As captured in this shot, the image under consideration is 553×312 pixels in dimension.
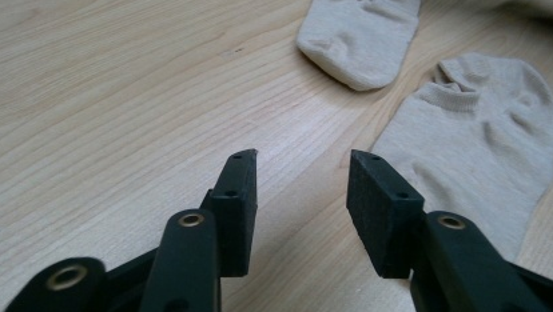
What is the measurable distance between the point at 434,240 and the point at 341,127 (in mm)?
113

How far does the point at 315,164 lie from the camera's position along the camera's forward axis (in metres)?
0.15

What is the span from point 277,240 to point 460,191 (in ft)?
0.32

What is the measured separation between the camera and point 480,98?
18.1 centimetres

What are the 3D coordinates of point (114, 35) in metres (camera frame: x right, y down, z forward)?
(-0.111, -0.083, 0.195)

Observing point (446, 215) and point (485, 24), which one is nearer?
point (446, 215)

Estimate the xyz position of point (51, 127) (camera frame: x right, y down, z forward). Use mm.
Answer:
(-120, -15, 151)

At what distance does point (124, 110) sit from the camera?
6.38 inches

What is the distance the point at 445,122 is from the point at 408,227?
128 mm

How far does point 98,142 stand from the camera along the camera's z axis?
149 millimetres

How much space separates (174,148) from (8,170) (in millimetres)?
77

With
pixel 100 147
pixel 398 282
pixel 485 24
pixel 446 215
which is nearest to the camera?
pixel 446 215

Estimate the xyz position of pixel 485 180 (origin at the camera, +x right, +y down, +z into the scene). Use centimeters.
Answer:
(11.1, 1.3, 15.3)

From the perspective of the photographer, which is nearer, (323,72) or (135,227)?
(135,227)

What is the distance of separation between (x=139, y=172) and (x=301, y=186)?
0.08 meters

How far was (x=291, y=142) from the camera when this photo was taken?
161 mm

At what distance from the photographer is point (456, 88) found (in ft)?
0.58

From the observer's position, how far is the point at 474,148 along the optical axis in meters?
0.16

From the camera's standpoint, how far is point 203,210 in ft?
0.24

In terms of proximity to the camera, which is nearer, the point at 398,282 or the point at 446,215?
the point at 446,215

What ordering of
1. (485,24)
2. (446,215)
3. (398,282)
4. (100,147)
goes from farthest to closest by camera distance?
1. (485,24)
2. (100,147)
3. (398,282)
4. (446,215)

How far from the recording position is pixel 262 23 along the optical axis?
21.8 centimetres

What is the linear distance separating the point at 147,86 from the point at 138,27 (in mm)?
60
